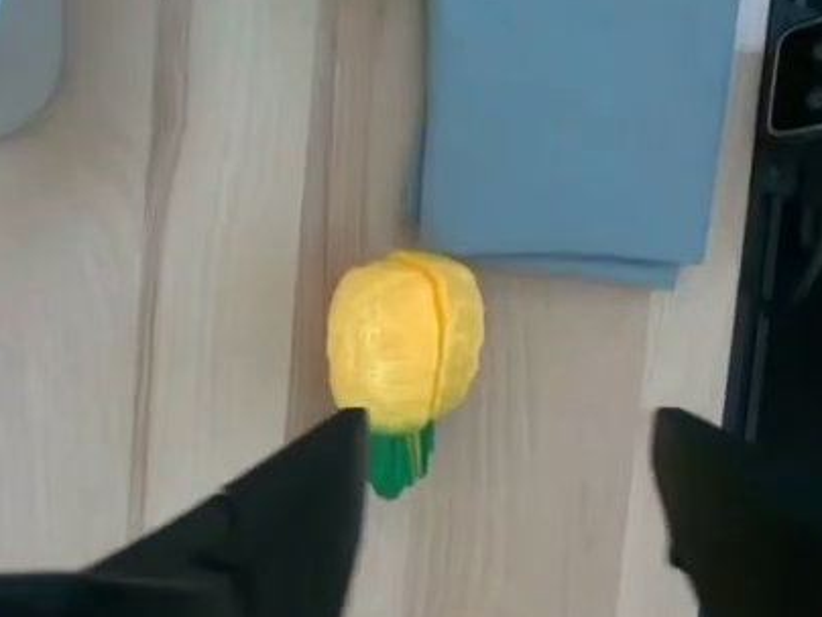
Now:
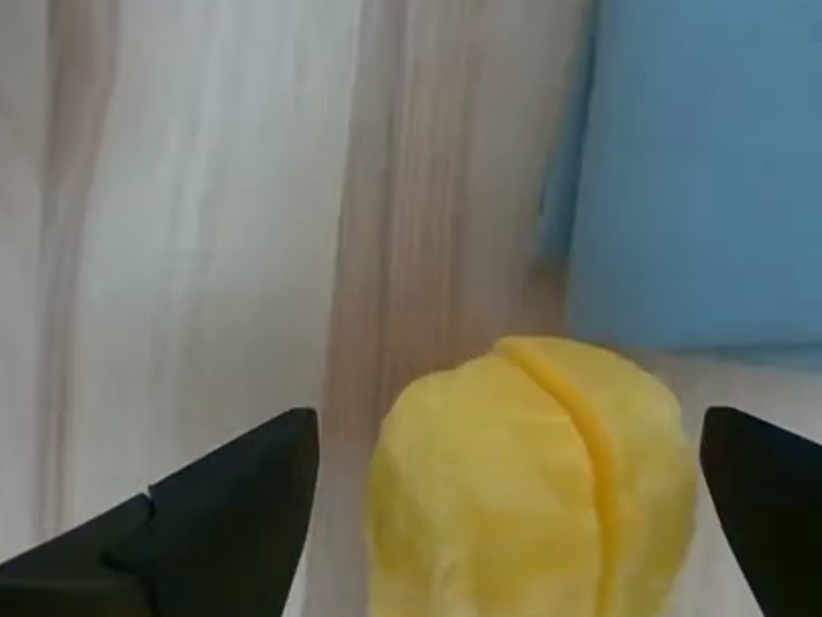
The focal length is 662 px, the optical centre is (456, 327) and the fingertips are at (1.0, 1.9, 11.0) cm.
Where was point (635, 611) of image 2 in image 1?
[456, 370]
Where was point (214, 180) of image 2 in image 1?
[237, 173]
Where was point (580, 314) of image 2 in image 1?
[426, 242]
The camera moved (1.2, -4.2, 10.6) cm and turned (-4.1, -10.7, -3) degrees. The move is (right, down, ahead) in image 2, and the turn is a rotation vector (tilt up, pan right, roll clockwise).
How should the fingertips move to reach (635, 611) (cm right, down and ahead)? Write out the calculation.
Same point in image 1: (456, 370)
Lens distortion: small
With the camera's turn undone = (456, 370) rotated by (4.1, 10.7, 3) degrees = (580, 326)
Parallax in y = 326 − 611 = -285 px
Pixels from centre = 326 − 327 = -1 px
Depth = (focal length × move down − pixels from centre × move ahead) / parallax = (662 × (-4.2) − (-1) × 10.6) / (-285) = (-2780.4 − (-10.6)) / (-285) = -2769.8 / (-285) = 9.7 cm
Right of the camera = (x − centre x) × depth / focal length = (635 − 456) × 9.7 / 662 = 2.6 cm
Down from the camera = (y − centre y) × depth / focal length = (611 − 327) × 9.7 / 662 = 4.2 cm
Offset = (right, down, depth) − fingertips = (2.6, 4.2, 9.7) − (1.0, 1.9, 11.0) = (1.6, 2.3, -1.3) cm
Between the fingers? maybe
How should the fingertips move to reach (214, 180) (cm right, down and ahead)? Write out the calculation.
Same point in image 1: (237, 173)
Lens distortion: small
With the camera's turn undone = (237, 173) rotated by (4.1, 10.7, 3) degrees = (374, 122)
Parallax in x = 374 − 214 = 160 px
Pixels from centre = 374 − 456 = -82 px
Depth = (focal length × move right − pixels from centre × move ahead) / parallax = (662 × 1.2 − (-82) × 10.6) / 160 = (794.4 − (-869.2)) / 160 = 1663.6 / 160 = 10.4 cm
Right of the camera = (x − centre x) × depth / focal length = (214 − 456) × 10.4 / 662 = -3.8 cm
Down from the camera = (y − centre y) × depth / focal length = (180 − 327) × 10.4 / 662 = -2.3 cm
Offset = (right, down, depth) − fingertips = (-3.8, -2.3, 10.4) − (1.0, 1.9, 11.0) = (-4.8, -4.2, -0.6) cm
Between the fingers? no
